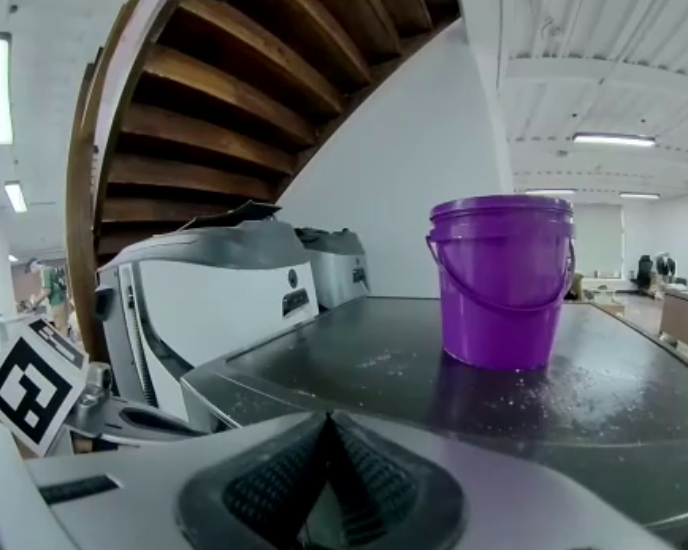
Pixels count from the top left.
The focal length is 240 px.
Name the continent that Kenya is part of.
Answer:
Kenya is part of Africa.
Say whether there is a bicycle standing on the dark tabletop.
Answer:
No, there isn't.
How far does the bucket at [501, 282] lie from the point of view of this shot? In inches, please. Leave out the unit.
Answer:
8.0
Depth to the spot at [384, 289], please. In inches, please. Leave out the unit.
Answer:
61.9
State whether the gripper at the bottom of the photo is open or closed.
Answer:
The gripper looks closed, with its fingertips meeting.
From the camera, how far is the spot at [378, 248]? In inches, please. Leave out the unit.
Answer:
61.2
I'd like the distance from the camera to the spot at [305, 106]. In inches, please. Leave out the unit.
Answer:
53.0
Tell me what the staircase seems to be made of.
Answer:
Brown wood
